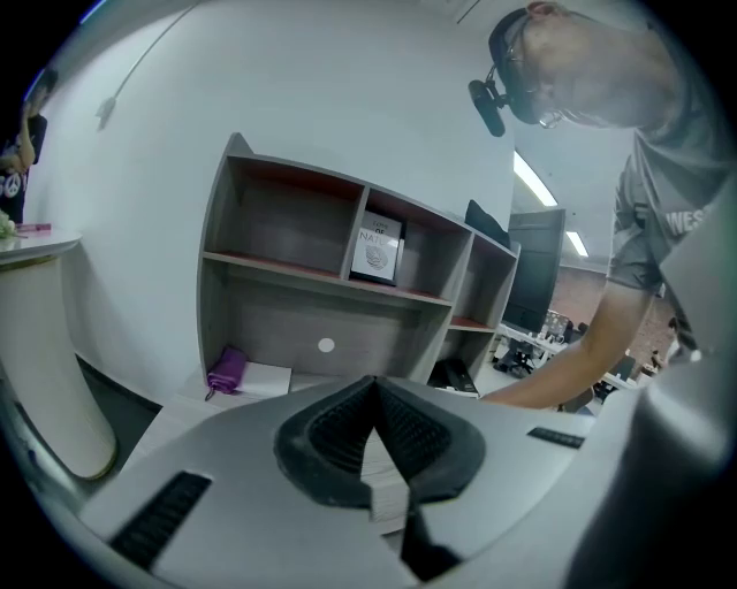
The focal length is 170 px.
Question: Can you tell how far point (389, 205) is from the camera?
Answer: 41.1 cm

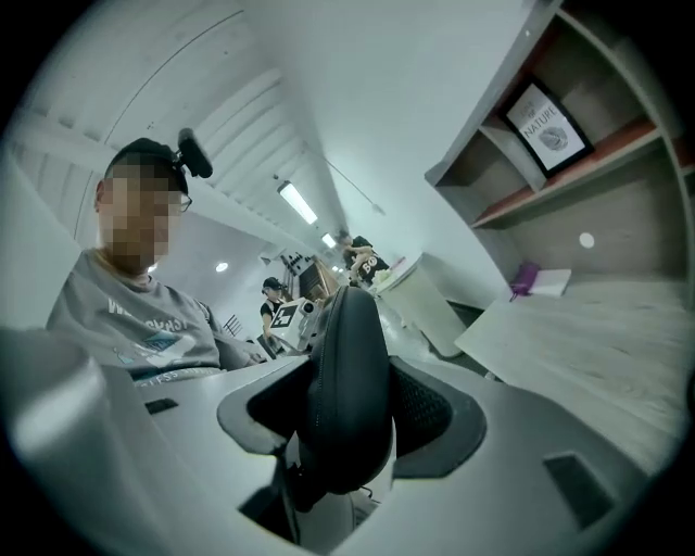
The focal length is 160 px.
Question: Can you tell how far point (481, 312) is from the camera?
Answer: 109.3 cm

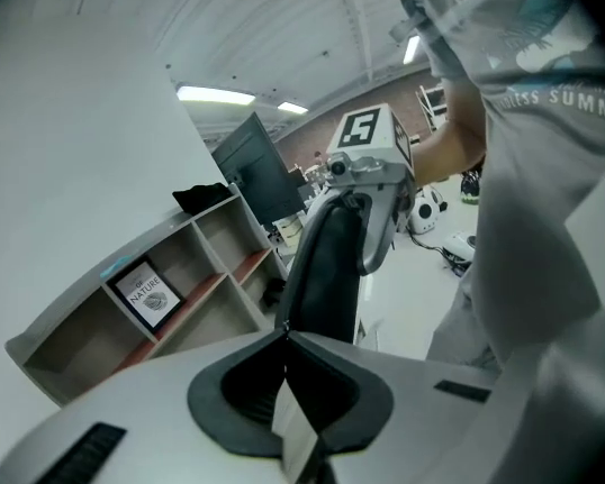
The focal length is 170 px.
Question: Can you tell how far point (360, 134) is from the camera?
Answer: 17.7 cm

